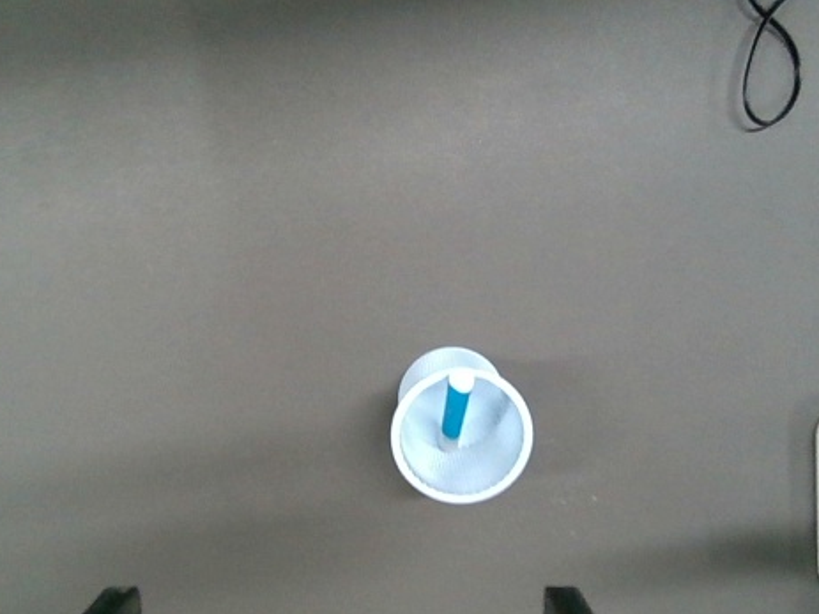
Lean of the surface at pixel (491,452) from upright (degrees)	4
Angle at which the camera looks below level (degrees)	83
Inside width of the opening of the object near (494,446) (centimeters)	8.5
